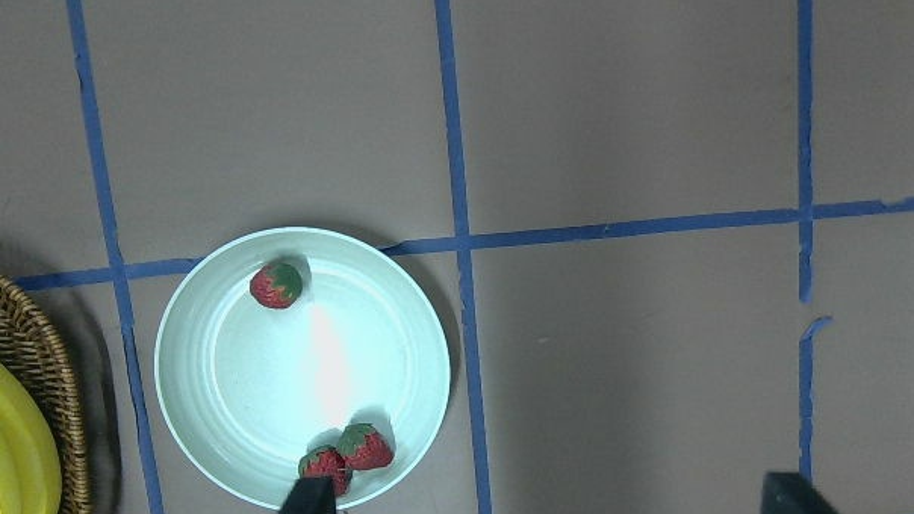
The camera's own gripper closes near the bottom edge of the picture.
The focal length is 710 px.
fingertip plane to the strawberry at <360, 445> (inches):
12
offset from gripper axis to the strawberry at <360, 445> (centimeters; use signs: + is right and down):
-11, 11
